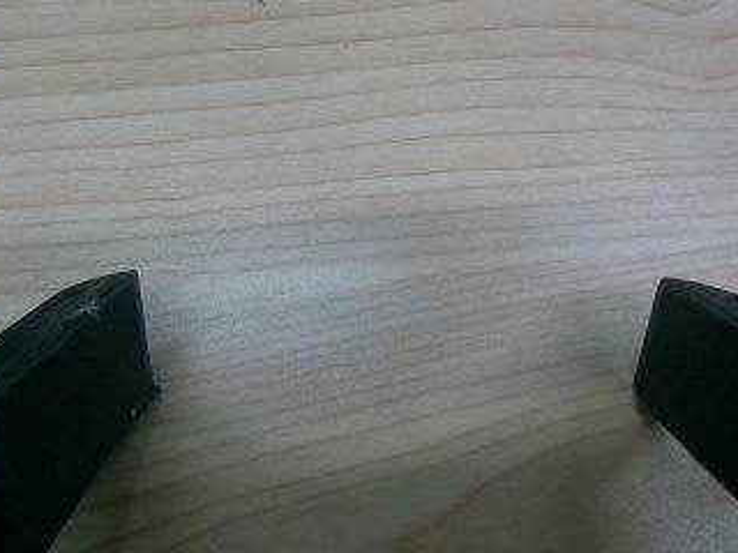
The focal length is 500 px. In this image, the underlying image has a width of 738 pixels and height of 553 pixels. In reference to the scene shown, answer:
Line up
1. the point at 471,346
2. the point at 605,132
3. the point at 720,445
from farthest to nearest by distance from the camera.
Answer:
the point at 605,132
the point at 471,346
the point at 720,445

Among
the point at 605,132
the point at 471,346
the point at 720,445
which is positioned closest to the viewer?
the point at 720,445

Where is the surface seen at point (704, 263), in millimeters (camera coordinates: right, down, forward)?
(72, -3, 111)

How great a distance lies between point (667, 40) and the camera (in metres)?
0.139

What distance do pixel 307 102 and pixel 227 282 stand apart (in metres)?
0.052

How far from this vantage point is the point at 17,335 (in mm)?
62

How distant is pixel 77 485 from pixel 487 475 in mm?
67

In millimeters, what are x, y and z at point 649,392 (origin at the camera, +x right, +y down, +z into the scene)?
(50, 21, 91)

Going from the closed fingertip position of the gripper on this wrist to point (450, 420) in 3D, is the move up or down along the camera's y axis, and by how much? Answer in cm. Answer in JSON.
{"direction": "down", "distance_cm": 2.0}

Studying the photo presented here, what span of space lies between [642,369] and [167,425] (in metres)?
0.088

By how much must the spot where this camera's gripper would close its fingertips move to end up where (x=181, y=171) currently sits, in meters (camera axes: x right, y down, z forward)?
(-0.049, -0.032, 0.002)

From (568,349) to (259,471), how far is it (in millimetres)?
64

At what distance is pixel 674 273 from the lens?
11.0cm

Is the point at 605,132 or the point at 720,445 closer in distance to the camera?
the point at 720,445

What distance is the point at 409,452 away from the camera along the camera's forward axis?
92 millimetres

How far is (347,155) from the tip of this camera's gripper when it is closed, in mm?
38

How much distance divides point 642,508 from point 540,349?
0.032 metres

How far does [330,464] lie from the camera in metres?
0.091

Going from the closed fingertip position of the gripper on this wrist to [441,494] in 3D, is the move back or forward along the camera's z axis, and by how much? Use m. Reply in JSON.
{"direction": "back", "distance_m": 0.024}

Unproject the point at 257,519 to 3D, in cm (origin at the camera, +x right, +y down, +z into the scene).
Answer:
(-2.0, 4.3, 8.7)

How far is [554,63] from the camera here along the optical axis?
13.4 cm

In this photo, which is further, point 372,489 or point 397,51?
point 397,51

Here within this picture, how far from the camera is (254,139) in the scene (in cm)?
12.1

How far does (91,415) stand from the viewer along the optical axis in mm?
67

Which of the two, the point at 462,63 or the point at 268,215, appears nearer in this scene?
the point at 268,215

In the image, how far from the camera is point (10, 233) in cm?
10.8
